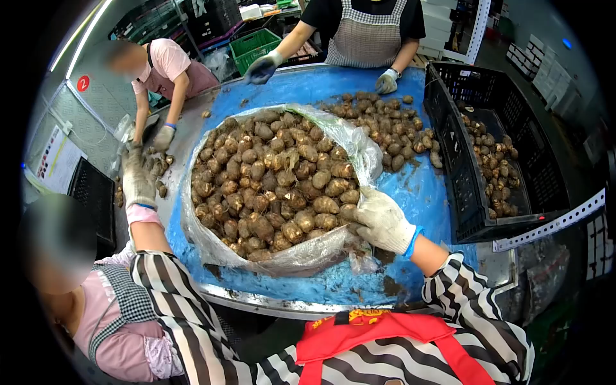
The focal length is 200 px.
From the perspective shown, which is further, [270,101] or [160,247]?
[270,101]

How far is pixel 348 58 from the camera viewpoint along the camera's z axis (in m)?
0.76

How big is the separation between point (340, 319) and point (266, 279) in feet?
0.82

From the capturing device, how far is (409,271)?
0.48m

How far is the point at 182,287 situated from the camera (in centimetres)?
21.5

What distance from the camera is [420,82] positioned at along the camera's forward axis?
0.77 meters

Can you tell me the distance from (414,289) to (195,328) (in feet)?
1.68

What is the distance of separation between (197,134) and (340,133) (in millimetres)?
785

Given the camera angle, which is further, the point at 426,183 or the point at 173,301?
the point at 426,183

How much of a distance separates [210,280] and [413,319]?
59.5cm

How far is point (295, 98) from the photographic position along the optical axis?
823 mm

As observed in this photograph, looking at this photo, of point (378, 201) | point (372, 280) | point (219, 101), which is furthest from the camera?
point (219, 101)

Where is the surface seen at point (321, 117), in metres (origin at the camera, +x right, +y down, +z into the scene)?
(0.001, -0.206, 0.496)

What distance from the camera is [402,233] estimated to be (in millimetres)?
328

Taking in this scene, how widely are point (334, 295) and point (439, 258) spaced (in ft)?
0.97

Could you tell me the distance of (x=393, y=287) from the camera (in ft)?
1.53

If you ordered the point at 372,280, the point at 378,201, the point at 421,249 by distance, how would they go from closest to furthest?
the point at 421,249 < the point at 378,201 < the point at 372,280

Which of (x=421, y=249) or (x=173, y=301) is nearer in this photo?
(x=173, y=301)

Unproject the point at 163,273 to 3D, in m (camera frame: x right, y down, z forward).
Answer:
(-0.233, 0.116, 0.201)

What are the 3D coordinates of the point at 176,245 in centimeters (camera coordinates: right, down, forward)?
(-55.9, 19.4, 59.1)

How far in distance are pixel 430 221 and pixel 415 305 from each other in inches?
9.94

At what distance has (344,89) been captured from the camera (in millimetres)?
791

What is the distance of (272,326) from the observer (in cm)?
106.3
